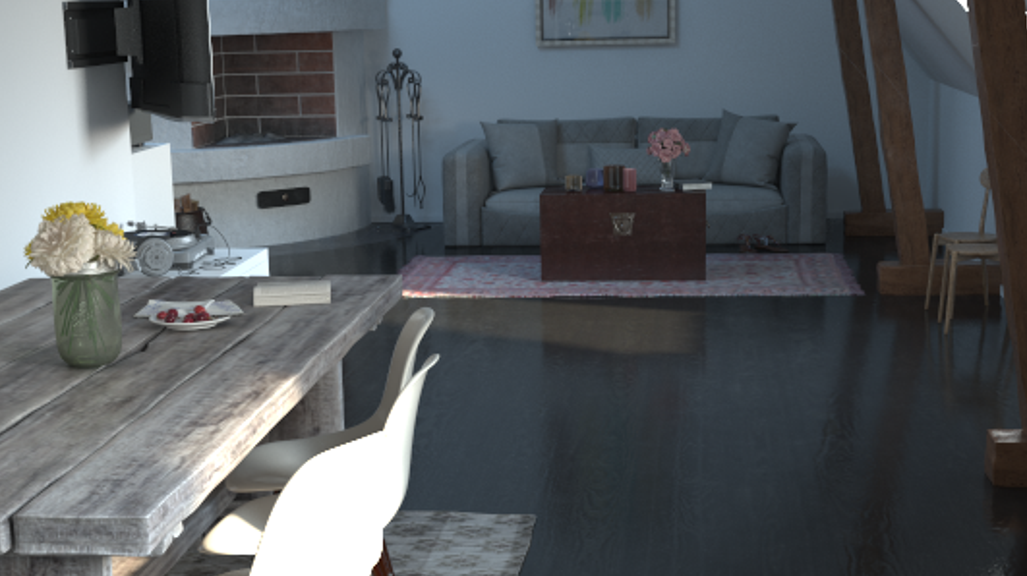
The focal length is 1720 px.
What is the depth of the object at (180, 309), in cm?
449.2
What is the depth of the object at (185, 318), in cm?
428.9
